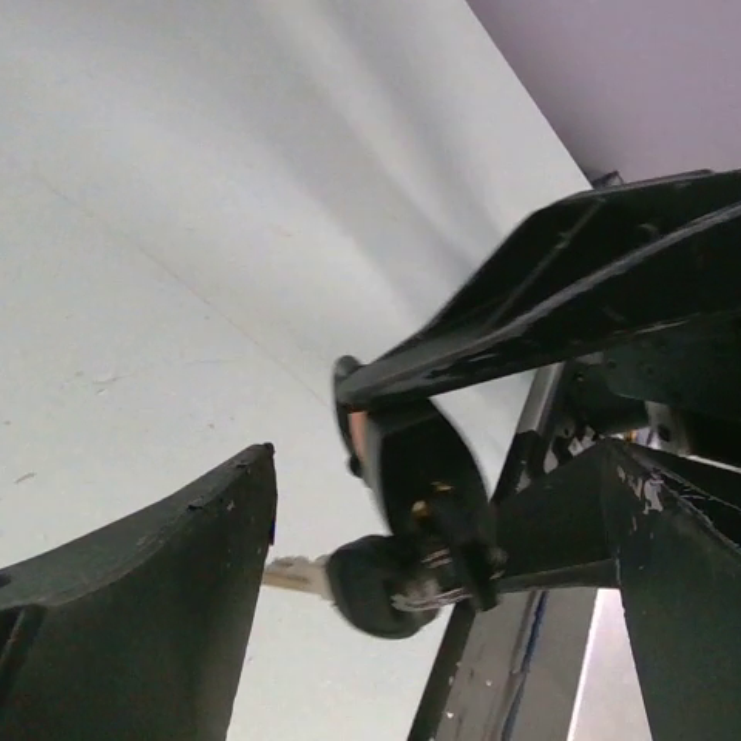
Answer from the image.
What is the lateral distance, with direction, from the gripper tips to the black-headed key seen at (385, 584)? (Unit: m) Answer: left 0.011 meters
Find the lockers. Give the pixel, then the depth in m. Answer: lockers not found
